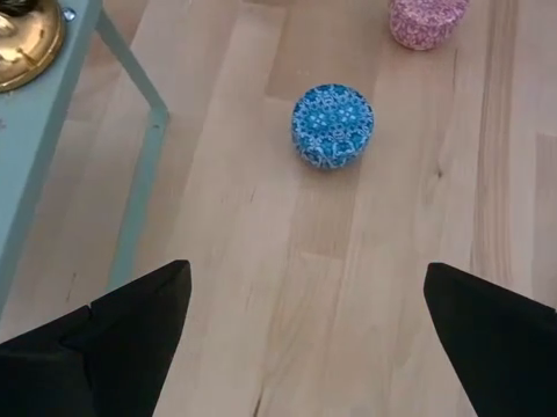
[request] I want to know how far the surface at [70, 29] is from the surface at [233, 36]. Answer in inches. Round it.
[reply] Best guess: 8 in.
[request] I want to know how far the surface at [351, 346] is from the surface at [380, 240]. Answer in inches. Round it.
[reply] Best guess: 3 in.
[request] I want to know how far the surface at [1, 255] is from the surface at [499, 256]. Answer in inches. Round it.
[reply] Best guess: 13 in.
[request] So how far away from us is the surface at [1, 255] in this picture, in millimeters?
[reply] Close to 165 mm.
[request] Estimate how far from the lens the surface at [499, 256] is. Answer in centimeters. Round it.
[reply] Looks like 29 cm.
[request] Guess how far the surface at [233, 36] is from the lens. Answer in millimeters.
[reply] 362 mm from the camera.
